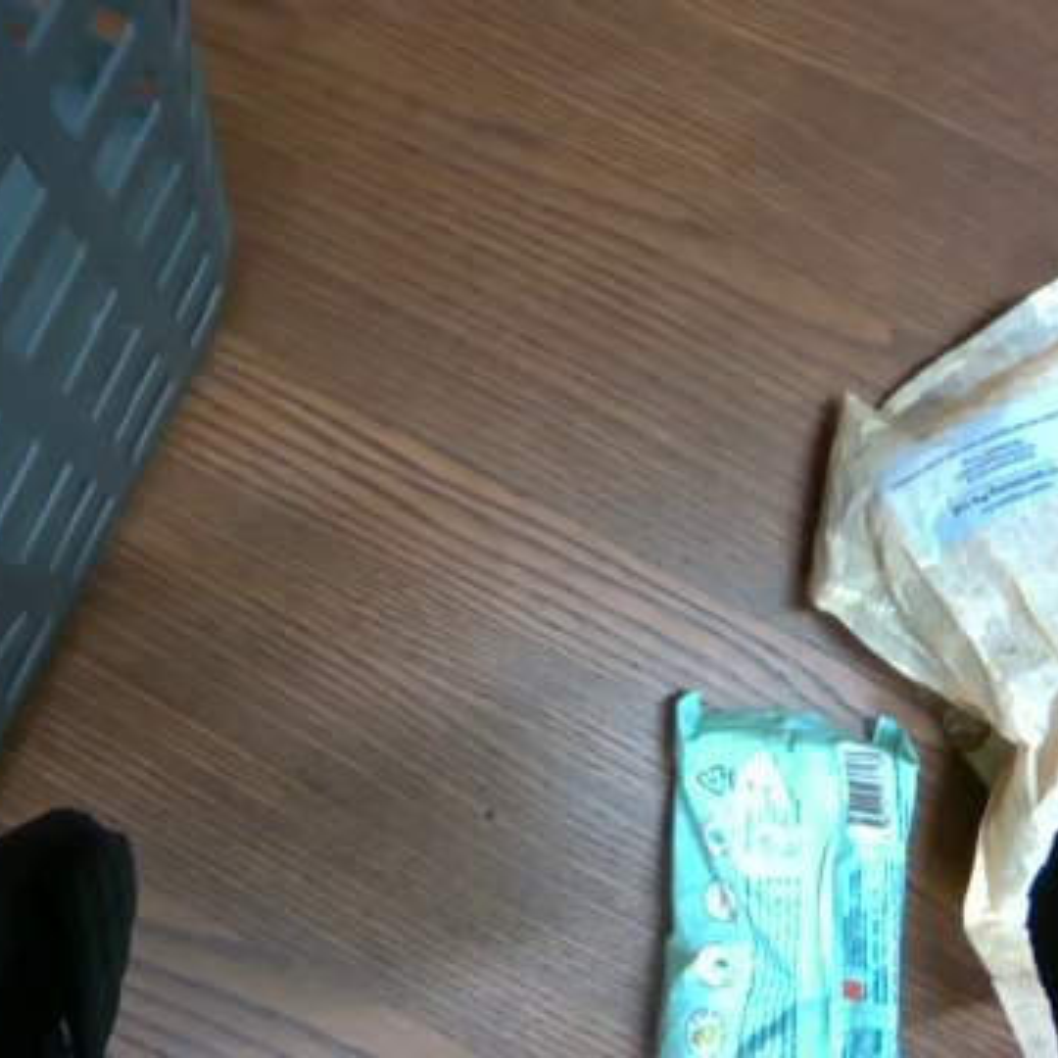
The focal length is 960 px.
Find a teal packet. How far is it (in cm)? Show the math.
Position in the image: (792, 812)
Edges: (674, 875), (906, 887)
Size in pixels = √((906 - 674)² + (887 - 875)²) = 232 px
Physical size ≈ 7.1 cm
Distance from the camera = focal length · physical size / size in pixels = 960 · 7.1 / 232 = 29.4 cm
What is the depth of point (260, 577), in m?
0.312
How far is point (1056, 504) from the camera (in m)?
0.298
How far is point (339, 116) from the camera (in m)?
0.345
